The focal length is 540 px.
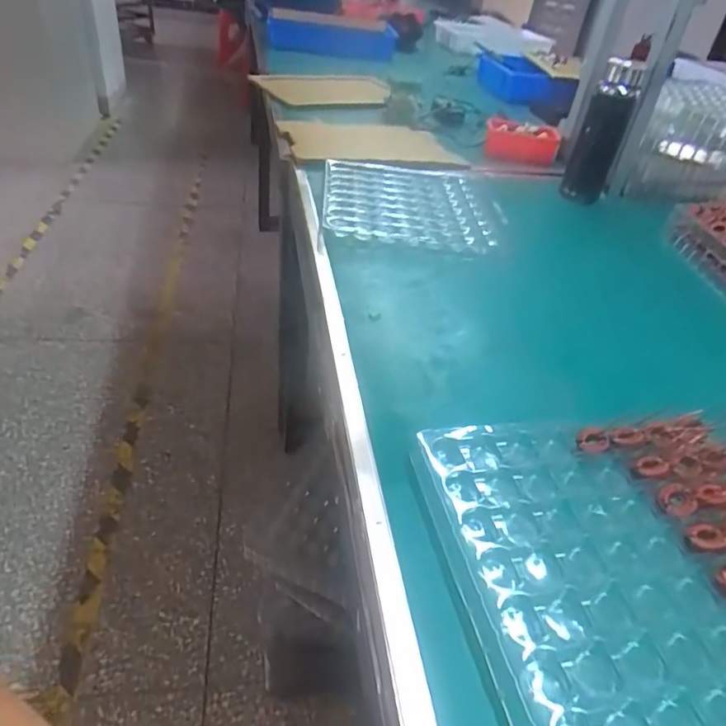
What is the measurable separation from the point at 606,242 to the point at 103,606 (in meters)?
1.114

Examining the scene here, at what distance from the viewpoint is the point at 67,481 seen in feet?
3.940

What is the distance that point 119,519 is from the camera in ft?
3.762

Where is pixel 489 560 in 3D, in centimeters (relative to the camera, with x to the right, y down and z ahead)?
(8.7, 13.6, 37.4)

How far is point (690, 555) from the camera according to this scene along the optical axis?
39.7 cm

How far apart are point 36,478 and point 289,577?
28.39 inches

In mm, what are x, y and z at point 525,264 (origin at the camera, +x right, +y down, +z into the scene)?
(235, -142, 782)

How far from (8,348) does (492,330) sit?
4.632 ft

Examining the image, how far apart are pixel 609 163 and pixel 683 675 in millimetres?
916

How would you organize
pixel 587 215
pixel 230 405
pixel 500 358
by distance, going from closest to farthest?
pixel 500 358 < pixel 587 215 < pixel 230 405

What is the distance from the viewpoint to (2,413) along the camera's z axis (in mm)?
1303

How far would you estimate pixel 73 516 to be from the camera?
1.140 meters

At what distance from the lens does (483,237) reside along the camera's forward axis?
0.809 meters

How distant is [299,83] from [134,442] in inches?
38.24

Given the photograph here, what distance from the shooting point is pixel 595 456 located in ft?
1.520

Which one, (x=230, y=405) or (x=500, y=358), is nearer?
(x=500, y=358)

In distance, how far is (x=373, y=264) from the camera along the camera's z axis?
733mm

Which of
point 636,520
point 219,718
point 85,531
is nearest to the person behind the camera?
point 636,520

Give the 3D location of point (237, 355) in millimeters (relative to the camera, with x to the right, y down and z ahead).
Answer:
(-392, -24, 1691)

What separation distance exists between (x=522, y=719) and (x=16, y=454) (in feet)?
4.147

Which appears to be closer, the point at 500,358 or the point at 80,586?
the point at 500,358

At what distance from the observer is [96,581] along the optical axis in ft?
3.438

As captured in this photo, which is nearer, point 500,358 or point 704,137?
point 500,358
